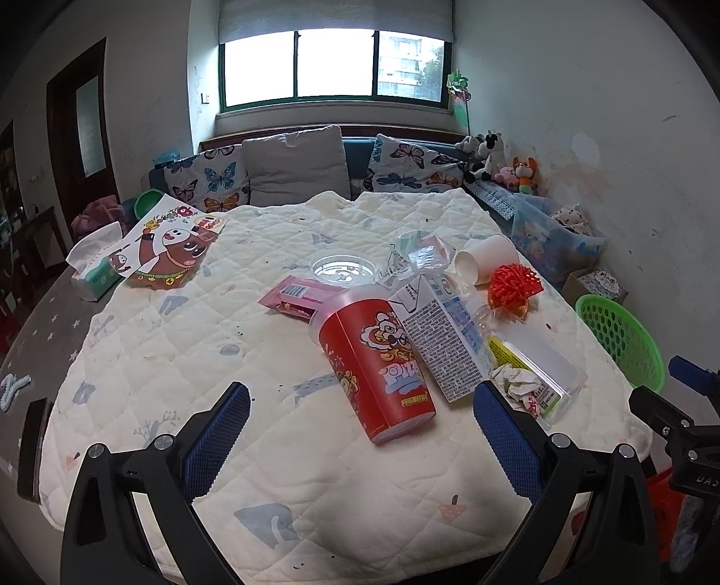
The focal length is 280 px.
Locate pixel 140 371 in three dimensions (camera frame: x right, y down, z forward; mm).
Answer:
(-263, 79, 251)

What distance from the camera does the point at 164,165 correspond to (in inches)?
52.16

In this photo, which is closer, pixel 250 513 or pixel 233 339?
pixel 250 513

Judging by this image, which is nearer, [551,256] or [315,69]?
[551,256]

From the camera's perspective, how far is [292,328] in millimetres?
318

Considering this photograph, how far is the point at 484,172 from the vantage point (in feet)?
4.684

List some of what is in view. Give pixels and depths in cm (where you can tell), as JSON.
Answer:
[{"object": "cartoon card", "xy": [169, 247], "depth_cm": 43.1}, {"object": "red foam net", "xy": [512, 283]}, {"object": "red snack canister", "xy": [379, 363], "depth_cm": 20.1}, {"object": "crumpled wrapper", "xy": [518, 386], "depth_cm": 19.8}, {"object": "pink packet", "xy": [294, 298], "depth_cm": 31.4}, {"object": "paper cup", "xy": [483, 260], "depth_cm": 35.4}]

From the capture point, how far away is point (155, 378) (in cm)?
24.8

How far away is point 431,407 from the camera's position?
0.193 metres

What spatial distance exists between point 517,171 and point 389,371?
63.10 inches

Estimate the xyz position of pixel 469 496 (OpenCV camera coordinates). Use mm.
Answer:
(89, 153, 173)

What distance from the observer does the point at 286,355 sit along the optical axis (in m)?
0.287

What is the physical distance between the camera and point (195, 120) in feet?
4.517

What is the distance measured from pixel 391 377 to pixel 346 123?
2362mm

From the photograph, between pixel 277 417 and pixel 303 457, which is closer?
pixel 303 457

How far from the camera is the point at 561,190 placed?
1.053 m

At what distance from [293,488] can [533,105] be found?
1882mm

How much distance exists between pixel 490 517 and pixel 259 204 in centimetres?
169.4
